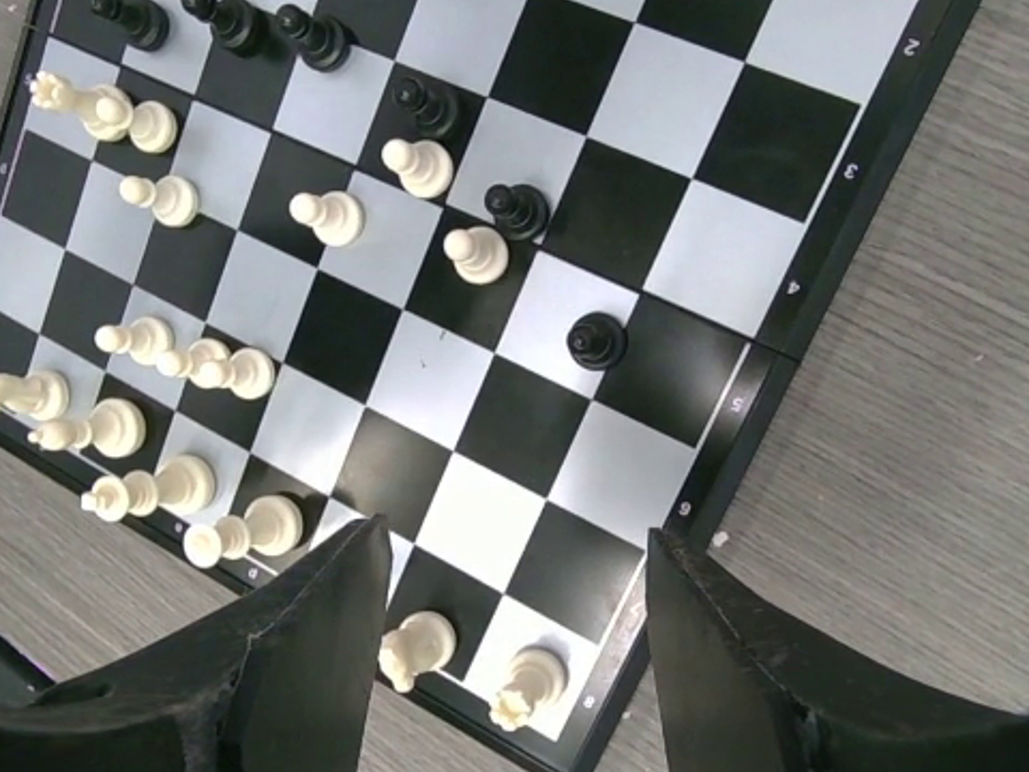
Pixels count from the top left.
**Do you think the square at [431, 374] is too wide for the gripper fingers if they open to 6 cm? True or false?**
false

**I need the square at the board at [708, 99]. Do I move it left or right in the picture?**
right

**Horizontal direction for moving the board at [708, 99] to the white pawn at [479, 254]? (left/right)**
left

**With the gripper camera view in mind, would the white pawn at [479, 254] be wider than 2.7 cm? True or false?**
false

